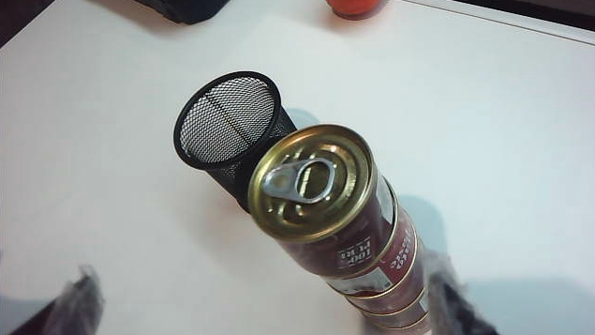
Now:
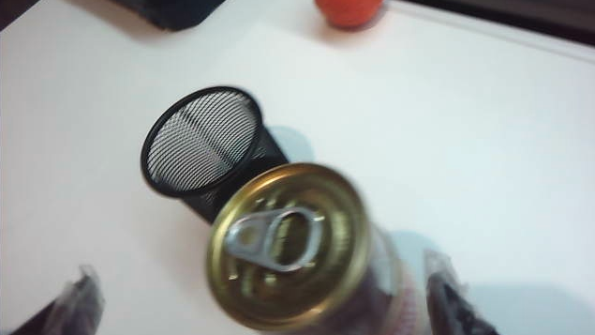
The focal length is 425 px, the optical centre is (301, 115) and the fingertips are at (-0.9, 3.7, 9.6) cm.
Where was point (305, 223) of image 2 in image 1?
[324, 169]
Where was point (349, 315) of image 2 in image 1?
[359, 231]
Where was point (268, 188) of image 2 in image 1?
[294, 145]
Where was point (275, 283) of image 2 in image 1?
[301, 212]
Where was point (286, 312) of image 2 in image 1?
[311, 230]
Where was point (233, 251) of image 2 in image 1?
[269, 192]
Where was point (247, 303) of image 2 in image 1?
[281, 227]
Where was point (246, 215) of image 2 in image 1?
[278, 166]
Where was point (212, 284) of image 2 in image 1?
[254, 216]
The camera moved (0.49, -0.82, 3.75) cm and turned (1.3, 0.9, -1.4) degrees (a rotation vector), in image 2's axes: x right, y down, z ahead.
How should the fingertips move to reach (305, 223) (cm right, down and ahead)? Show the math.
Match in image 1: (324, 169)
Lens distortion: small
With the camera's turn undone = (324, 169) rotated by (-1.3, -0.9, 1.4) degrees = (316, 179)
Shift in y = 179 − 223 = -44 px
Pixels from centre = 179 − 115 = 64 px
Depth = (focal length × move down − pixels from centre × move ahead) ÷ shift = (425 × (-0.82) − 64 × 3.75) ÷ (-44) = (-348.5 − 240) ÷ (-44) = -588.5 ÷ (-44) = 13.4 cm
Right of the camera = (x − centre x) × depth ÷ focal length = (305 − 301) × 13.4 ÷ 425 = 0.1 cm
Down from the camera = (y − centre y) × depth ÷ focal length = (223 − 115) × 13.4 ÷ 425 = 3.4 cm
From the fingertips = (right, down, depth) − fingertips = (0.1, 3.4, 13.4) − (-0.9, 3.7, 9.6) = (1.0, -0.3, 3.8) cm
Between the fingers? no
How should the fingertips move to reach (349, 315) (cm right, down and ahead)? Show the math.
Match in image 1: (359, 231)
Lens distortion: small
With the camera's turn undone = (359, 231) rotated by (-1.3, -0.9, 1.4) degrees = (350, 242)
Shift in y = 242 − 315 = -73 px
Pixels from centre = 242 − 115 = 127 px
Depth = (focal length × move down − pixels from centre × move ahead) ÷ shift = (425 × (-0.82) − 127 × 3.75) ÷ (-73) = (-348.5 − 476.25) ÷ (-73) = -824.75 ÷ (-73) = 11.3 cm
Right of the camera = (x − centre x) × depth ÷ focal length = (349 − 301) × 11.3 ÷ 425 = 1.3 cm
Down from the camera = (y − centre y) × depth ÷ focal length = (315 − 115) × 11.3 ÷ 425 = 5.3 cm
From the fingertips = (right, down, depth) − fingertips = (1.3, 5.3, 11.3) − (-0.9, 3.7, 9.6) = (2.2, 1.6, 1.7) cm
Between the fingers? no
